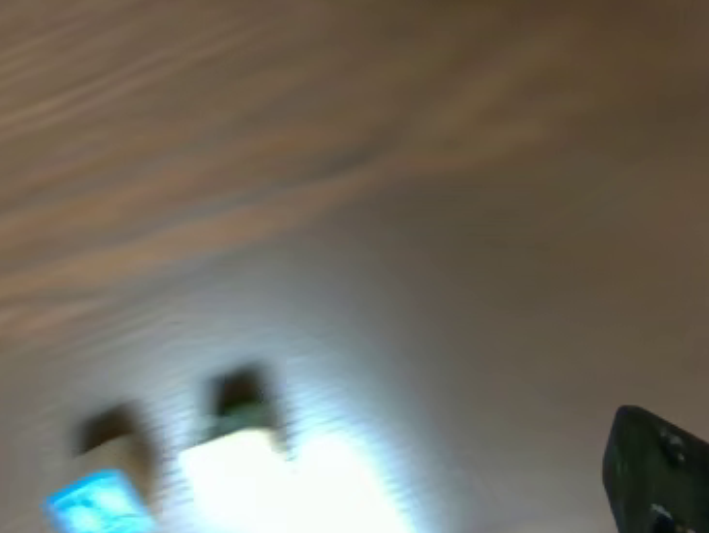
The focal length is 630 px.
<question>Please tell me the depth of the blue block as seen from the camera. Round it. Say it as you would aloud.</question>
<answer>Twenty-five centimetres</answer>
<question>How much up-down offset separates the blue block from the TCP's approach line in the tool frame? Round it. Say it as you would aloud.</question>
<answer>Down by thirteen centimetres</answer>
<question>sideways offset the blue block vs gripper
Round it. Say it as you would aloud.</question>
<answer>Left by seven centimetres</answer>
